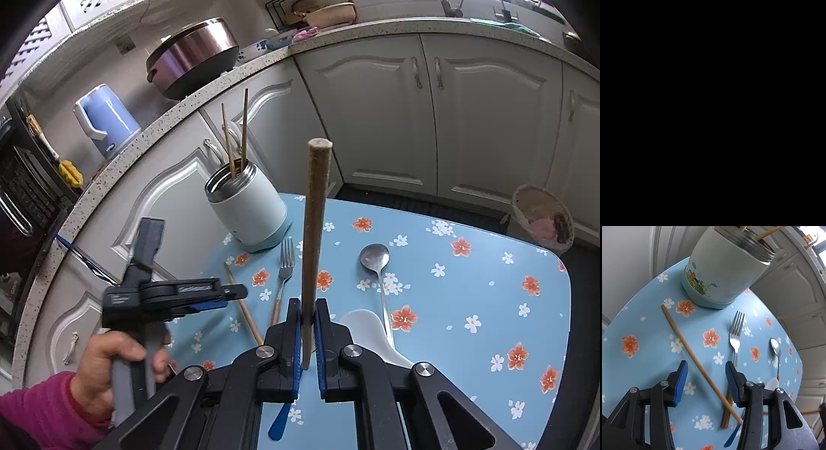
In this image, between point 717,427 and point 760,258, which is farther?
point 717,427

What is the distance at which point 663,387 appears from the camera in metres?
0.068

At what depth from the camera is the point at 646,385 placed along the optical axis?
0.109 metres

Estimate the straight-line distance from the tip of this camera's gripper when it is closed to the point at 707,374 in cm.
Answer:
2.6

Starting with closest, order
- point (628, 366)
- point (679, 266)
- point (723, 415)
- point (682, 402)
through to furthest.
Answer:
point (628, 366) < point (682, 402) < point (723, 415) < point (679, 266)

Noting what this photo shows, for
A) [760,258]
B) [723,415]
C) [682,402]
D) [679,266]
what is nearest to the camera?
[760,258]

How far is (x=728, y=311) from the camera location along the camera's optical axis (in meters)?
0.193

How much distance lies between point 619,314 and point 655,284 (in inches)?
3.05

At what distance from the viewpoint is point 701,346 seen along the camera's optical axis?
0.156 m

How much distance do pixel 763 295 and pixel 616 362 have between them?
935mm

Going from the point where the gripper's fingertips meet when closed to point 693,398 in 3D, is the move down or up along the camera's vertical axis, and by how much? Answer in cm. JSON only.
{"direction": "down", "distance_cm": 5.2}

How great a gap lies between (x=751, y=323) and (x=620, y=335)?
237 millimetres

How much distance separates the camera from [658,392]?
0.062 metres

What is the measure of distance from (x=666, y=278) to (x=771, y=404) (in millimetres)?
221

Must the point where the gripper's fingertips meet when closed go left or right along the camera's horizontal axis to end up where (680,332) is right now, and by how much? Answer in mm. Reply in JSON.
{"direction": "left", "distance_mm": 38}

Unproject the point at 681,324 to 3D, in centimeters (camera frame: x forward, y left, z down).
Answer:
(14.9, 4.8, -2.1)

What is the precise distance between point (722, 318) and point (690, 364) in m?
0.094

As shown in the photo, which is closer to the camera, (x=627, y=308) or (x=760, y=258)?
(x=760, y=258)

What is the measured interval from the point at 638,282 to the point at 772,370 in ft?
1.723

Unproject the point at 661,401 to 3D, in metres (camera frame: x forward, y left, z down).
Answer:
(0.055, 0.034, 0.042)

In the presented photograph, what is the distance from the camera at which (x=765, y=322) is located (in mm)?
240

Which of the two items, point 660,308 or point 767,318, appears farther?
point 767,318

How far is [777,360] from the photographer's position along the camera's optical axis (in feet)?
0.779

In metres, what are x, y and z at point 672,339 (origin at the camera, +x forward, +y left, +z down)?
(0.139, 0.057, 0.002)

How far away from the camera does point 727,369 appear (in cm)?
11.7

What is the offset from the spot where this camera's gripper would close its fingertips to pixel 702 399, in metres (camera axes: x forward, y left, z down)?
(0.009, 0.006, 0.056)

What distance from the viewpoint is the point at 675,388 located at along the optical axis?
0.071 meters
